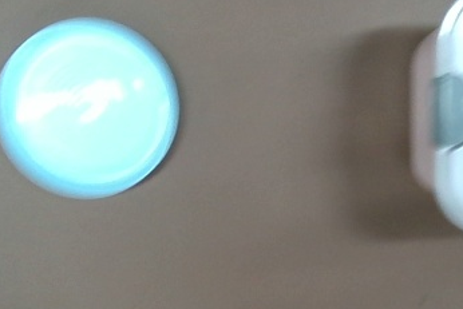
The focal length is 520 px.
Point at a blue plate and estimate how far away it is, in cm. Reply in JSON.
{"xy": [84, 96], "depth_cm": 56.0}
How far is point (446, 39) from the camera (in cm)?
46.6
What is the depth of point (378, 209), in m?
0.637
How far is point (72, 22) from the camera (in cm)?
54.3
